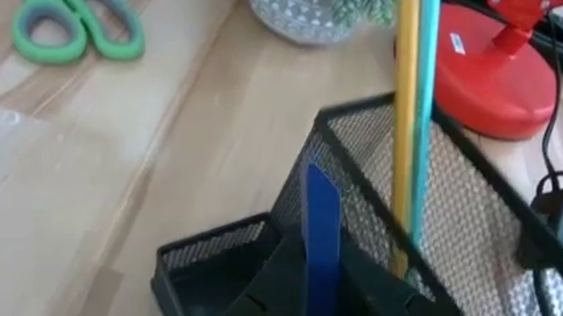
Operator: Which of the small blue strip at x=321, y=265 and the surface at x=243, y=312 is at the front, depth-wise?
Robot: The surface at x=243, y=312.
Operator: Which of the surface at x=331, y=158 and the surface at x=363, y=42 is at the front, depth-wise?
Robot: The surface at x=331, y=158.
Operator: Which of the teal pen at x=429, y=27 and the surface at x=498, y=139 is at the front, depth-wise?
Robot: The teal pen at x=429, y=27.
